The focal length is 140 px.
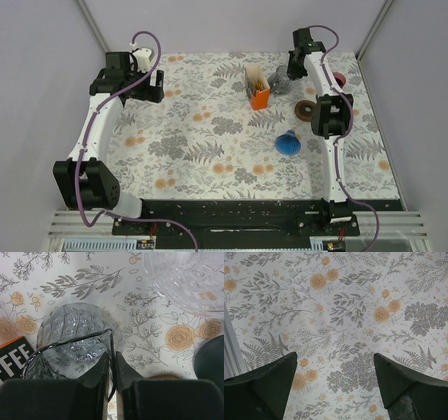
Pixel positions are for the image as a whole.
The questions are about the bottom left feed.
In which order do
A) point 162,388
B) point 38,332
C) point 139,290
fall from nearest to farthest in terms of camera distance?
point 162,388, point 139,290, point 38,332

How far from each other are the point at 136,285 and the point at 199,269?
75mm

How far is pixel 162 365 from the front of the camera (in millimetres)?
213

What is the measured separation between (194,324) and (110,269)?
133mm

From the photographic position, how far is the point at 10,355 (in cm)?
18.2

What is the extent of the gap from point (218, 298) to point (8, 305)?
28.3cm

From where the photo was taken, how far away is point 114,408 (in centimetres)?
25.1

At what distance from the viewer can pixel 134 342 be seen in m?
0.204

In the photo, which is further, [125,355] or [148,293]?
[125,355]

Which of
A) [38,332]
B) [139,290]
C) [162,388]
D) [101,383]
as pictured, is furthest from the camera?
[38,332]

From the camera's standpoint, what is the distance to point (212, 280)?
0.551 feet

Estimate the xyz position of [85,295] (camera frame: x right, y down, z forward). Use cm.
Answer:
(-3.5, -5.3, 18.7)

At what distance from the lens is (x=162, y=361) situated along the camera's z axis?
0.211 metres

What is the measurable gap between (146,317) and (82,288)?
9.2 centimetres

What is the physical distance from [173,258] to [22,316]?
0.216m

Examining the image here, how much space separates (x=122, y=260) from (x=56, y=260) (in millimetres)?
82

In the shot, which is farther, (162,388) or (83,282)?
(83,282)

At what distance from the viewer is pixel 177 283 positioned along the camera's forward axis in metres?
0.172

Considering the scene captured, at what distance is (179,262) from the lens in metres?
0.164

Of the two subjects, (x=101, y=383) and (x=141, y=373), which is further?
(x=141, y=373)

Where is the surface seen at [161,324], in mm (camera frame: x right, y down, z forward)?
(68, -15, 192)

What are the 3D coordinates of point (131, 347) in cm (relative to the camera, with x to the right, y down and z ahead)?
(2.9, 1.7, 20.7)

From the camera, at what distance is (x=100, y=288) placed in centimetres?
18.2
